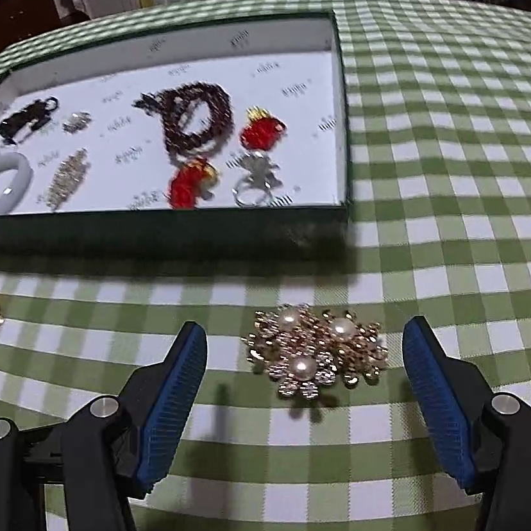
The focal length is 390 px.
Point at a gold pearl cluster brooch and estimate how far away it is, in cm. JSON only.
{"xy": [301, 349], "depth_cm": 13.1}
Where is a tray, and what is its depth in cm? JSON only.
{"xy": [280, 65], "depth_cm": 28.2}
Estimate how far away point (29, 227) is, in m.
0.156
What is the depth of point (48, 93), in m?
0.302
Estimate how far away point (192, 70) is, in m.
0.289
